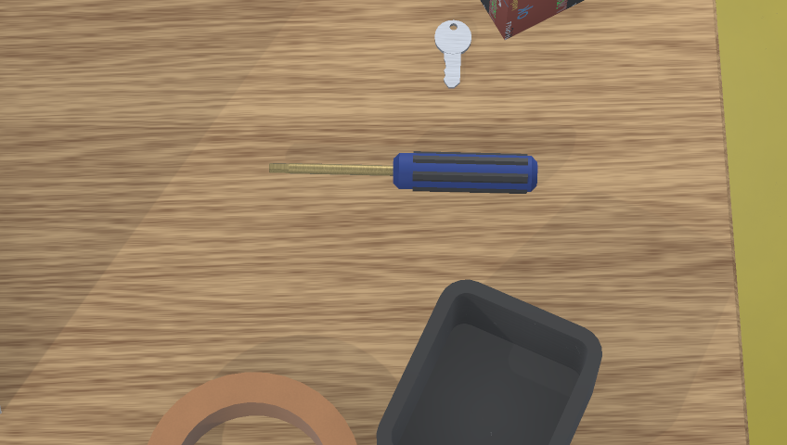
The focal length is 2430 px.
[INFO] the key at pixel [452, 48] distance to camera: 126 centimeters.
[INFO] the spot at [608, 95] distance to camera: 126 centimeters.
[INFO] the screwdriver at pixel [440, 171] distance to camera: 122 centimeters.
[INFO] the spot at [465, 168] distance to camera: 122 centimeters.
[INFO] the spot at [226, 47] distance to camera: 126 centimeters.
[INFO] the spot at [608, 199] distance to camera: 124 centimeters.
